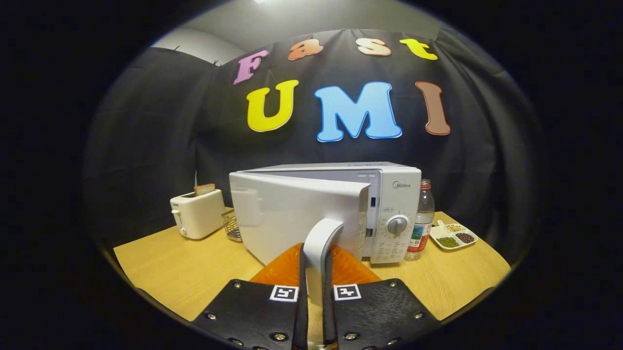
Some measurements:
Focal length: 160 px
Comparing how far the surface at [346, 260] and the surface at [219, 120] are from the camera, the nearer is the surface at [346, 260].
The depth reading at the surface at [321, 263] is 10.5 cm.
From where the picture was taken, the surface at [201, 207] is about 42.6 cm away.
